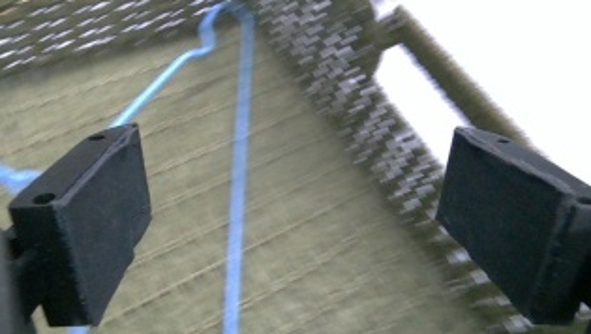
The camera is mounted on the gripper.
(1) Now find how far the basket wall at (x=344, y=85) is from the spot at pixel (x=190, y=201). Give it in centimetres.
Solution: 12.2
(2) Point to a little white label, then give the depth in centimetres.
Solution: can't see any little white label
(3) What's the 3D distance the spot at pixel (x=87, y=77) to the spot at pixel (x=237, y=205), in centimetres?
Solution: 13.9
